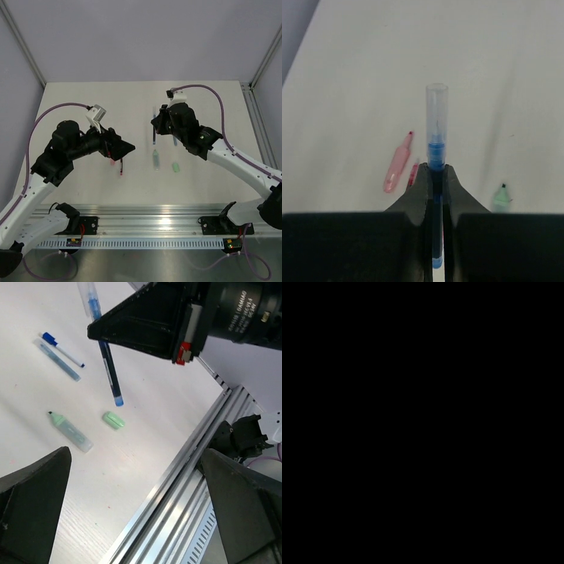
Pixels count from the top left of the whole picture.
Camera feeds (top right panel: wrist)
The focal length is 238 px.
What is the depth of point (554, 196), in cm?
33.5
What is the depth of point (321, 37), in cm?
61.0
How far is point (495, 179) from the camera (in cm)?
36.9
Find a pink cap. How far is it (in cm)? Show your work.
Location: (396, 165)
Opposite edges: (387, 192), (411, 131)
Size in pixels = √((411 − 387)² + (192 − 131)²) = 66 px
True size ≈ 11.8 cm
Distance = focal length × true size ÷ size in pixels = 238 × 11.8 ÷ 66 = 42.6 cm
